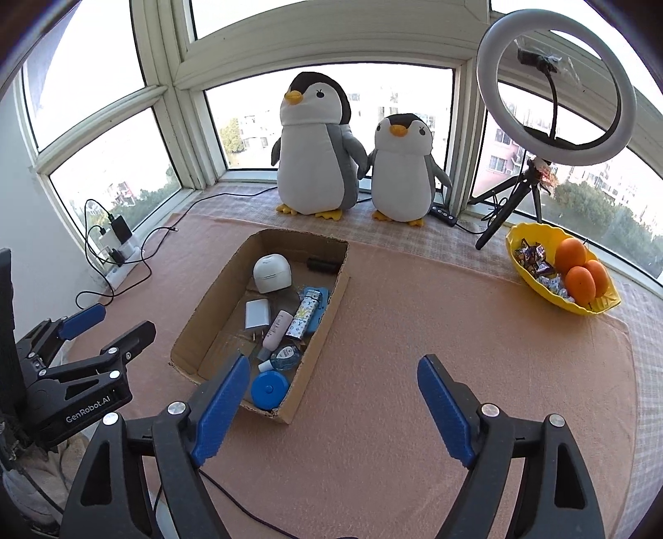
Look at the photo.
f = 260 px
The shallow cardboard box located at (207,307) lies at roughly 0.333m from the camera.
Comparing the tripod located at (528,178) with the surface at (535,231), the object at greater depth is the surface at (535,231).
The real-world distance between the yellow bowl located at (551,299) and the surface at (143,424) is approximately 0.476m.
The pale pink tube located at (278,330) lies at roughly 0.322m from the camera.
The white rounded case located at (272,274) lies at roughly 0.344m from the camera.
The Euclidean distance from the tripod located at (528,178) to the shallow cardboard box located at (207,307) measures 0.560m.
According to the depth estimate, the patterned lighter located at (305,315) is 0.339m from the camera.
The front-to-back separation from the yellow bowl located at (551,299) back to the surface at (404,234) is 0.173m.
